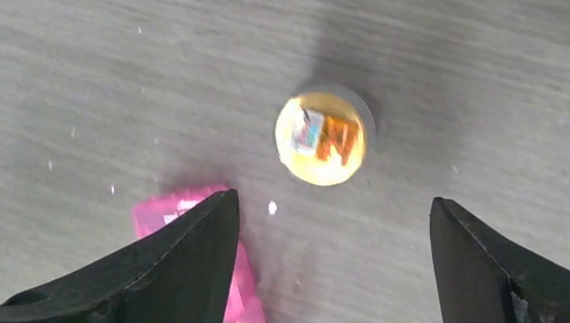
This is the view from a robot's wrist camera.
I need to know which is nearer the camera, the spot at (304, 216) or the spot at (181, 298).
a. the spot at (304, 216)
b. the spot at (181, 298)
b
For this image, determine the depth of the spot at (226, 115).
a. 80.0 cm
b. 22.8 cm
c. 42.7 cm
b
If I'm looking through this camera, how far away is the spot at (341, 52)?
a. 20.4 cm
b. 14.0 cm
a
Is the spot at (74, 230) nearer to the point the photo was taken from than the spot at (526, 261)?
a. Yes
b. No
b
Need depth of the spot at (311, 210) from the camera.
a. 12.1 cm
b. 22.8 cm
b
